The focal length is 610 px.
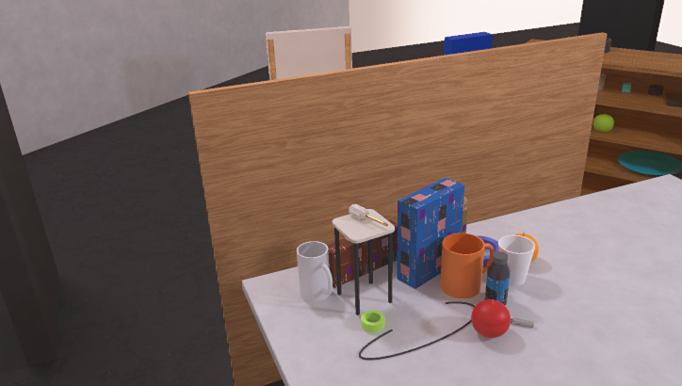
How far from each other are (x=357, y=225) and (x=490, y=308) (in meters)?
0.306

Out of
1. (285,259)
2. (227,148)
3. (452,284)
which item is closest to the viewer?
(452,284)

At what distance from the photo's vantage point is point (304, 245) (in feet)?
4.333

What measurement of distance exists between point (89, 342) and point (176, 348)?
13.36 inches

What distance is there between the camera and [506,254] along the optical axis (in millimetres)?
1245

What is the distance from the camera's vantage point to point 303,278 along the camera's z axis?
51.08 inches

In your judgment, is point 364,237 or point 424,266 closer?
point 364,237

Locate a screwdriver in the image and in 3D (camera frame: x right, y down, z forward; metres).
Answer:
[363, 214], at (0.045, 0.043, 1.237)

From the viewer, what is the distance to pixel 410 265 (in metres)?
1.329

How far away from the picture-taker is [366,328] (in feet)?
3.995

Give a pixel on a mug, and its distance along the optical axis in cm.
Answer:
[462,266], 127.1 cm

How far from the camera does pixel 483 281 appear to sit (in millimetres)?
1363

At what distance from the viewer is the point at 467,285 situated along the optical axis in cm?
129.3

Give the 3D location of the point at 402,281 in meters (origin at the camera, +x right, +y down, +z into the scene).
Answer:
(0.140, 0.202, 1.368)

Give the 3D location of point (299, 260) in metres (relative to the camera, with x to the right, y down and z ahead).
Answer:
(-0.089, 0.143, 1.287)

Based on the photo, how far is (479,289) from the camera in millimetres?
1322

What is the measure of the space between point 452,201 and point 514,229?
12.34 inches

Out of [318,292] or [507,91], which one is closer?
[318,292]

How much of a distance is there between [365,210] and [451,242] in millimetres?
229
